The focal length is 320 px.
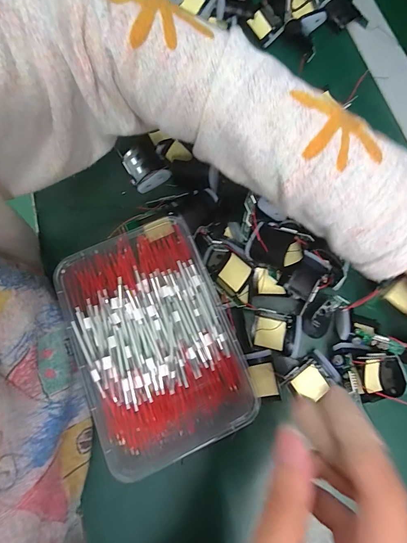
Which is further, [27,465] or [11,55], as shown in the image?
[27,465]

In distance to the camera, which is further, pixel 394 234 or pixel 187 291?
pixel 187 291

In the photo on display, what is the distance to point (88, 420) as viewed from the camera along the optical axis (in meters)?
0.292

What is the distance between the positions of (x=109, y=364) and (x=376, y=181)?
8.69 inches

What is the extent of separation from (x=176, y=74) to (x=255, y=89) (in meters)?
0.046

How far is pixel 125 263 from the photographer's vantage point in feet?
0.887

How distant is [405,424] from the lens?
292 mm

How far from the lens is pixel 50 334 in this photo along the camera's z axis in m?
0.273

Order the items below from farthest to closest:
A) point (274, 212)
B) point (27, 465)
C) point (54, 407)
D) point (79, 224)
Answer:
point (79, 224), point (274, 212), point (54, 407), point (27, 465)

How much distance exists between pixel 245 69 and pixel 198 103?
0.109ft

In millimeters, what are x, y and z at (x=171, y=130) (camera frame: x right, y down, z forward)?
(-21, -93, 204)

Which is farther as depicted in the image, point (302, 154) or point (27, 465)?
point (27, 465)

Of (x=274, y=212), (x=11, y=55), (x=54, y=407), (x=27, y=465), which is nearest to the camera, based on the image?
(x=11, y=55)

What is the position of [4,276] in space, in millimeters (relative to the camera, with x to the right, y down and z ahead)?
(-130, 1, 228)

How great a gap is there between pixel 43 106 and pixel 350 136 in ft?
0.595

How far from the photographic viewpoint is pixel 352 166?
17.4 cm

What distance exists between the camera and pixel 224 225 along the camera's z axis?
0.312m

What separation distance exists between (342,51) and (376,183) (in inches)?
11.00

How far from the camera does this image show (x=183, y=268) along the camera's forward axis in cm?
26.5

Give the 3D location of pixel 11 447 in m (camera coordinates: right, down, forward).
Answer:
(-0.119, 0.108, 0.230)

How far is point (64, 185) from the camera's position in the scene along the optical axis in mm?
340

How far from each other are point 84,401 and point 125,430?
0.182 ft

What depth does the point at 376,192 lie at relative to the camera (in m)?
0.177
